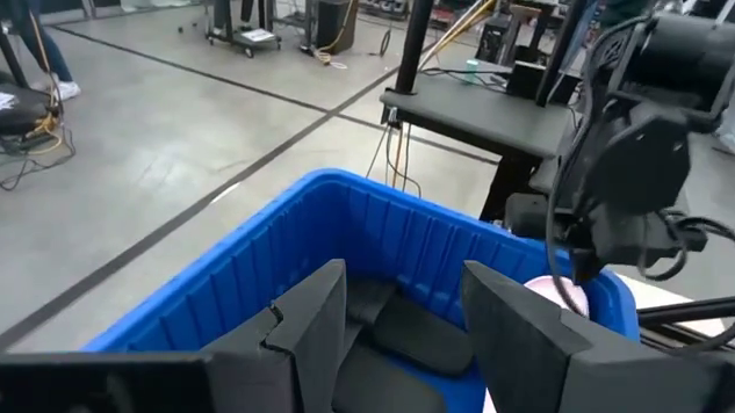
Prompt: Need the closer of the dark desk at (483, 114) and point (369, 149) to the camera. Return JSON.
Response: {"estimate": "dark desk at (483, 114)"}

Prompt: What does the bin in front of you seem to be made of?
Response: Blue plastic

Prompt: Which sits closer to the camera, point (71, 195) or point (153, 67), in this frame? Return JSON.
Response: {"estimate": "point (71, 195)"}

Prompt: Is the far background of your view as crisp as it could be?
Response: No, the background looks somewhat soft and blurry.

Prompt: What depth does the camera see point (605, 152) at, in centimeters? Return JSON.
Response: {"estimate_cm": 28}

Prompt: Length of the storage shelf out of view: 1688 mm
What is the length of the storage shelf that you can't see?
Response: The storage shelf is 1688 mm long.

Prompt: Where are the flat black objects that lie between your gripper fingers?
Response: In the blue bin

